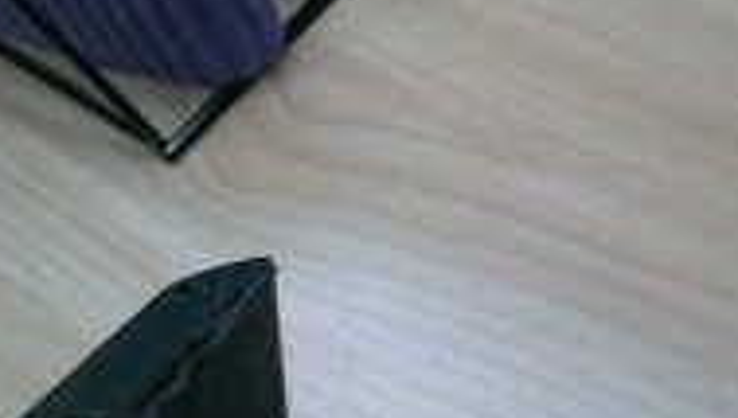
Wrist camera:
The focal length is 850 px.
Q: Find out if the surface at (x=568, y=306) is farther than 10 cm from the camera
A: yep
Q: What's the distance from my viewpoint to the surface at (x=470, y=1)?
A: around 23.6 cm
Q: Let me know the depth of the surface at (x=146, y=5).
A: around 21.3 cm
Q: At what distance from the camera does the surface at (x=720, y=95) appear?
A: around 19.7 cm
